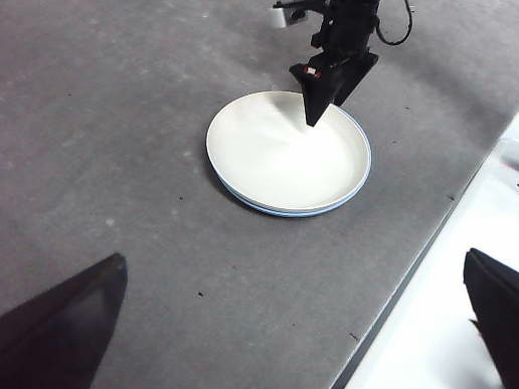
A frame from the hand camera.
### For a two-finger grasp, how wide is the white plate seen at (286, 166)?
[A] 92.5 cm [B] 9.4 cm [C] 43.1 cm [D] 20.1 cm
[D] 20.1 cm

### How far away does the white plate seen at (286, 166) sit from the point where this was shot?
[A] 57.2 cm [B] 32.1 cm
[A] 57.2 cm

